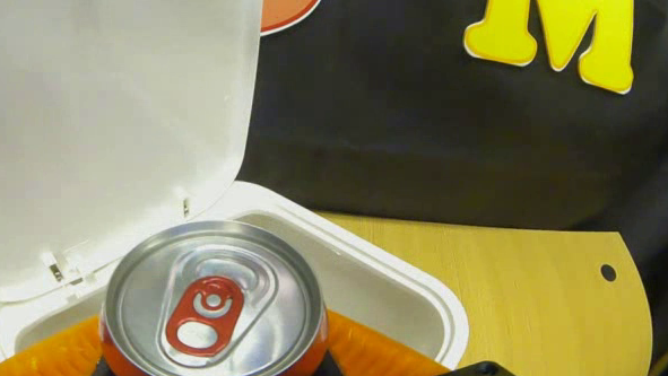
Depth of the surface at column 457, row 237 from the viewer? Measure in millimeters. Approximately 621 mm.
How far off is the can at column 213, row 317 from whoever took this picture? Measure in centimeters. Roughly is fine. Approximately 9 cm.
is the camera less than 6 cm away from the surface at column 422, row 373 No.
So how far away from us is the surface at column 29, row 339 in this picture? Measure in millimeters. Approximately 125 mm.
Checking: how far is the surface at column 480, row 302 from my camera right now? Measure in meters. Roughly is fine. Approximately 0.51 m.
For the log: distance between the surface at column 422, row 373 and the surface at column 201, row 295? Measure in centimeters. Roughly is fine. Approximately 7 cm.
